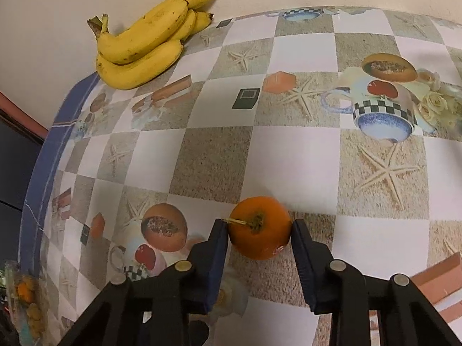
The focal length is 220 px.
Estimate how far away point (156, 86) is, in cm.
24.4
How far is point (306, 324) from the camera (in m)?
0.11
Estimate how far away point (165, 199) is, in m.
0.17
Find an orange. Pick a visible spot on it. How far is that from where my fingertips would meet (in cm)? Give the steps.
Where the fingertips would meet: pixel (259, 229), depth ~ 12.9 cm
Orange: pixel (261, 232), depth ~ 10.7 cm
Ahead = object depth - fingertip depth = 10.7 - 12.9 = -2.2 cm
Right of the fingertips ~ 0.1 cm
Down from the fingertips ~ -0.5 cm
Total distance = sqrt(ahead**2 + right**2 + down**2) = sqrt((-2.2)**2 + 0.1**2 + (-0.5)**2) = 2.3 cm
